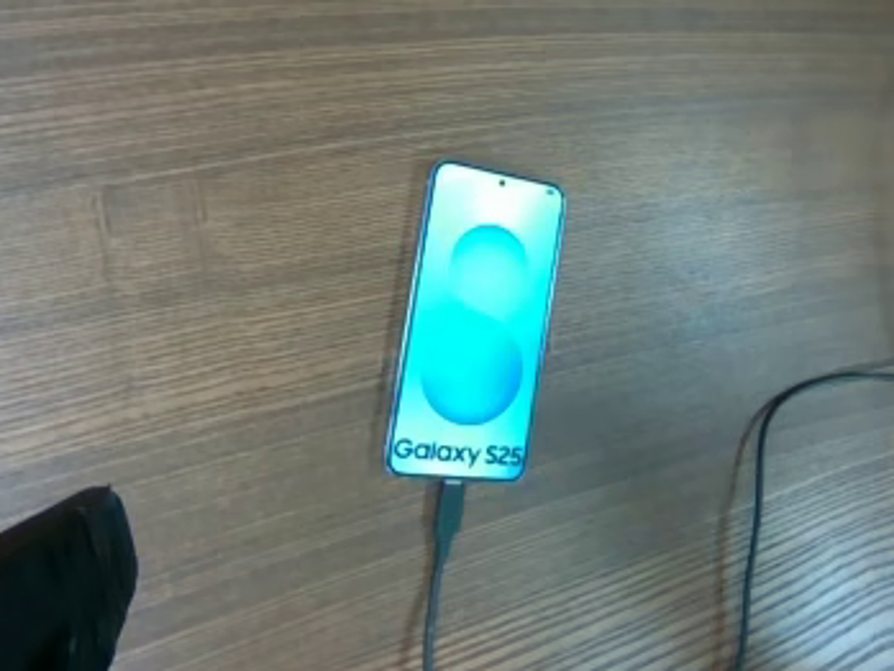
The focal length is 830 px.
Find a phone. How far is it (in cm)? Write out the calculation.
Location: (490, 229)
Edges: (453, 477), (500, 171)
Size in pixels = √((500 − 453)² + (477 − 171)²) = 310 px
Actual size ≈ 14.4 cm
Depth = focal length × actual size ÷ size in pixels = 830 × 14.4 ÷ 310 = 38.6 cm
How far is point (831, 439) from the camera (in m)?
0.504
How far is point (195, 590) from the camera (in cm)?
33.8
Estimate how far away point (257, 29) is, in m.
0.352
